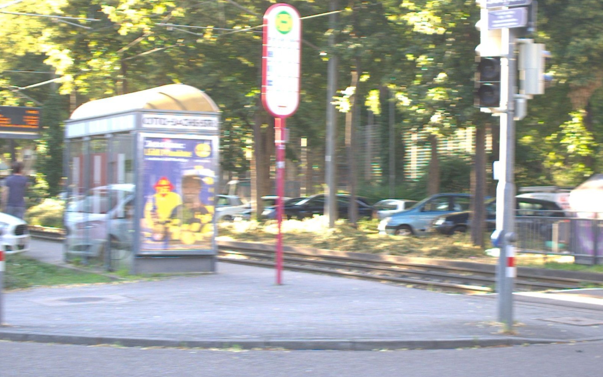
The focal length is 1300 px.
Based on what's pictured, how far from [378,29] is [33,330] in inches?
963

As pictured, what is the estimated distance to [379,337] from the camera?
40.7ft

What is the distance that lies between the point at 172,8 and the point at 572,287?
2147 centimetres

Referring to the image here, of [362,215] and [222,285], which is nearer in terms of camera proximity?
[222,285]

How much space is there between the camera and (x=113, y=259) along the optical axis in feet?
74.2

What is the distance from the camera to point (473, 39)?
3020 centimetres

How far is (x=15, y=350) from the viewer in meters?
11.7

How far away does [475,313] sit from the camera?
15.4 metres

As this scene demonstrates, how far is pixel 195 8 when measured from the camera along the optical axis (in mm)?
36949

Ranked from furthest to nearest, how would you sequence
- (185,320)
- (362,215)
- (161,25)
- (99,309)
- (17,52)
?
(17,52) > (161,25) > (362,215) > (99,309) > (185,320)

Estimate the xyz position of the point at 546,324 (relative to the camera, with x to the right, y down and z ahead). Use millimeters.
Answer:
(2677, 1472, 14177)

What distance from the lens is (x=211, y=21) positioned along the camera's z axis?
36832 millimetres

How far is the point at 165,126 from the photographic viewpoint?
65.9ft

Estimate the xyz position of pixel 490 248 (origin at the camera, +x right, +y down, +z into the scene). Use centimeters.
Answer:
(427, 134, 2932)

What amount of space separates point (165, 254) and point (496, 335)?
837cm

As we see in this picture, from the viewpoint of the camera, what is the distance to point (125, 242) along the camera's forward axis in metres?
21.4

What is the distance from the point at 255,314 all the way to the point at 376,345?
11.2 ft

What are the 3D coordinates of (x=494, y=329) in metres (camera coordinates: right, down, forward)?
(1.98, 1.44, 13.32)

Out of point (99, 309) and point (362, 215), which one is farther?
point (362, 215)

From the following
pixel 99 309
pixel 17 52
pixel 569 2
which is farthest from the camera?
pixel 17 52

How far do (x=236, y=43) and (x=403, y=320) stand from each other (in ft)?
90.5

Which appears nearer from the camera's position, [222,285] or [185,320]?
[185,320]

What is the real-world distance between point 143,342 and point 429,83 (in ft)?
79.4
